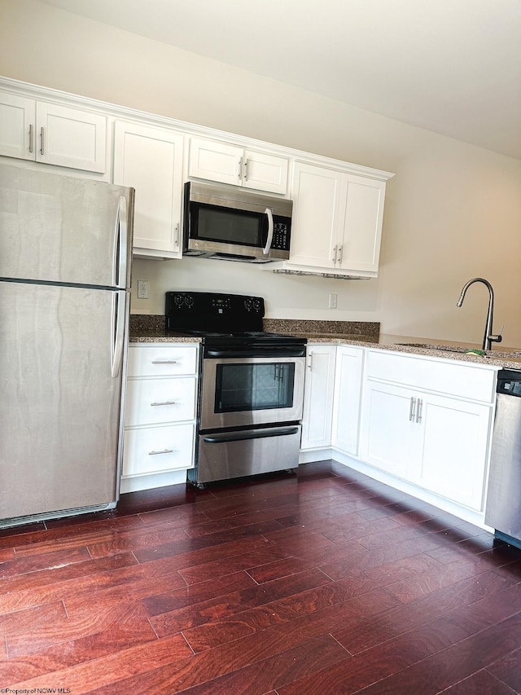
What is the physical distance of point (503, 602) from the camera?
6.11ft

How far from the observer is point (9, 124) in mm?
2381

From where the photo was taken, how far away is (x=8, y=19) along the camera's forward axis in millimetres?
2625

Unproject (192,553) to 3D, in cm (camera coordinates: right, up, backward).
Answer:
(-29, -88, -209)

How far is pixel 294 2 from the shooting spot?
257 centimetres

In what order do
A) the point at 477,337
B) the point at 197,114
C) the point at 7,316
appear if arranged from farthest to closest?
the point at 477,337
the point at 197,114
the point at 7,316

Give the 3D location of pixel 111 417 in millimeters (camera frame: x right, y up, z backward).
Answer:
(-725, -340, -2373)

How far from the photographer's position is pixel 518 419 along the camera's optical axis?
2221mm

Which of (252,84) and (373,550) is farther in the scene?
(252,84)

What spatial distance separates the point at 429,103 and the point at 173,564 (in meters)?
3.61

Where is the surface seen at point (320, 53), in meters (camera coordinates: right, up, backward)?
(0.38, 1.84, -3.06)

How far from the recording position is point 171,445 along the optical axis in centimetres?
273

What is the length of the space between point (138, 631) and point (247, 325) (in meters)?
2.19

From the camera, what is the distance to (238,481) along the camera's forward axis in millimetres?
2951

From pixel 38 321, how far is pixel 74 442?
0.59 m

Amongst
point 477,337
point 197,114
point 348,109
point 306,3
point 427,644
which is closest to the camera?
point 427,644

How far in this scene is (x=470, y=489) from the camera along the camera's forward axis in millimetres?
2443

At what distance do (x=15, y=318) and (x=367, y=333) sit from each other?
2791 mm

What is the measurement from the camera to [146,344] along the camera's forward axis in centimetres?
258

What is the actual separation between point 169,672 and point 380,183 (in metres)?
3.25

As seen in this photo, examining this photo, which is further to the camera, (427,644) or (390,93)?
(390,93)

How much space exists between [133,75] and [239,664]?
10.2ft

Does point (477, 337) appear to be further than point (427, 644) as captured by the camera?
Yes
